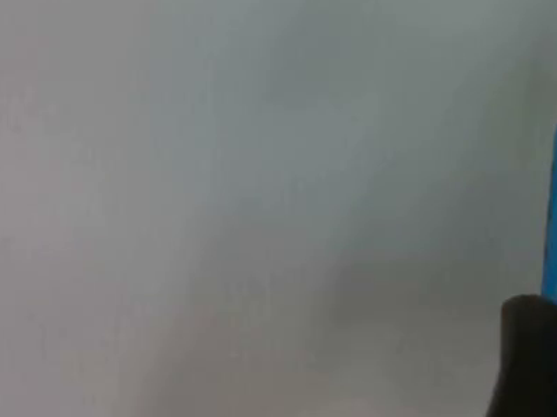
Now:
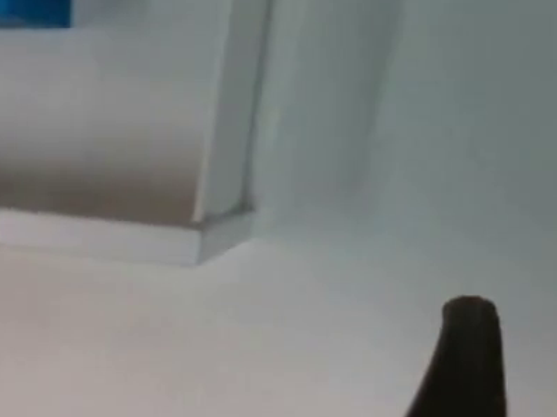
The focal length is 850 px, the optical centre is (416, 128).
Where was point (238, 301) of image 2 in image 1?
out of view
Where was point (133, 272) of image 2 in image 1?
out of view
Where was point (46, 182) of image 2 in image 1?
out of view
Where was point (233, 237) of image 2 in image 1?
out of view
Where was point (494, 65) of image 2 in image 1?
out of view
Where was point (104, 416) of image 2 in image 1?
out of view
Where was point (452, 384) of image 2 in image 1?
on the gripper
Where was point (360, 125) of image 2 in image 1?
out of view
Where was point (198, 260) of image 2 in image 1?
out of view
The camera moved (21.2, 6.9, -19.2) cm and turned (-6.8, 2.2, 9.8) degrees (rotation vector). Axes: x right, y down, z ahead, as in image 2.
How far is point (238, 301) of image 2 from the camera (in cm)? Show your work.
Same point in image 1: out of view, so can't triangulate
Depth by eye: about 34.3 cm
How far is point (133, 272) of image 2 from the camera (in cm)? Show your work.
Same point in image 1: out of view, so can't triangulate
Depth by eye: about 34.6 cm
